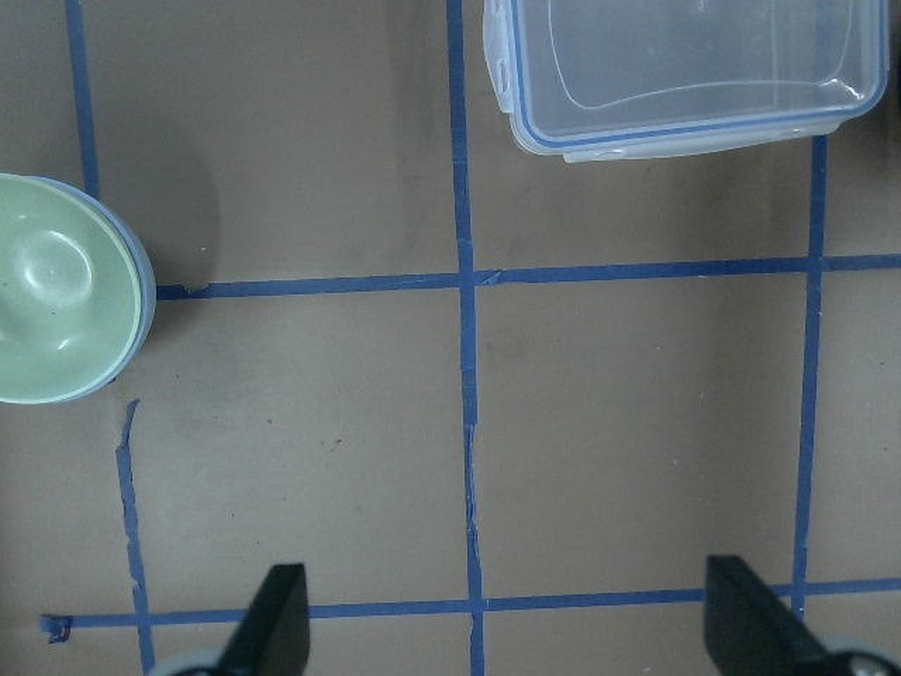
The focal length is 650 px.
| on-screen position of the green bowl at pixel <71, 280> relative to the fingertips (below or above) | above |
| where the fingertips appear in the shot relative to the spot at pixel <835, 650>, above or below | above |
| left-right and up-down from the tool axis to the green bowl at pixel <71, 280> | left by 10.4 in and up by 2.6 in |
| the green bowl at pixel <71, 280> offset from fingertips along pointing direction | 11.0 in |
